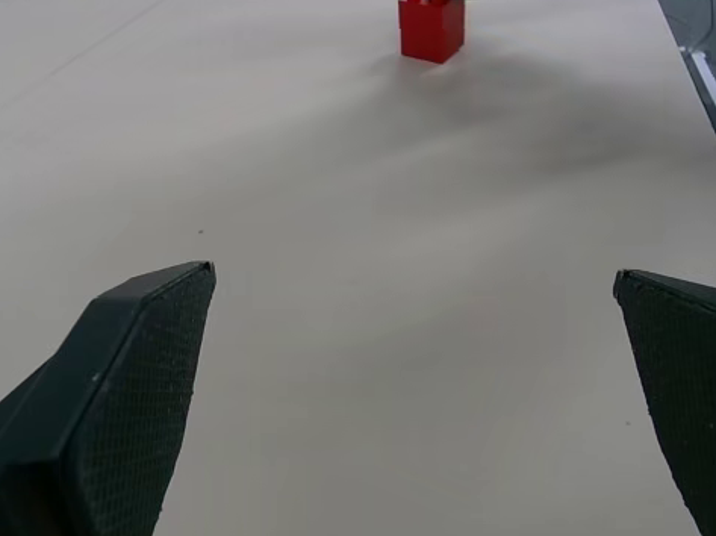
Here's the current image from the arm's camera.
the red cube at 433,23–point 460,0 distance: 3 cm
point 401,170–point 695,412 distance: 23 cm
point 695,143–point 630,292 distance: 25 cm
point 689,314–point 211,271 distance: 7 cm
